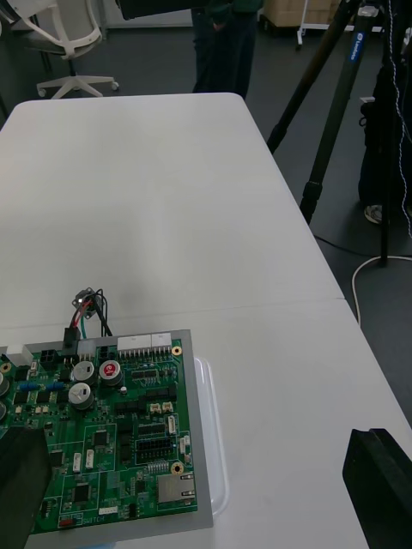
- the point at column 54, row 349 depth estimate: 31.8 centimeters
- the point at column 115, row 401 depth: 28.7 centimeters
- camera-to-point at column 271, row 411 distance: 42.3 centimeters
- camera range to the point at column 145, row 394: 29.0 centimeters
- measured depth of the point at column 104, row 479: 24.9 centimeters
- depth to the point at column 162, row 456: 25.8 centimeters
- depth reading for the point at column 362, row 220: 179.1 centimeters
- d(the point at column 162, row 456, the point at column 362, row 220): 182.6 centimeters
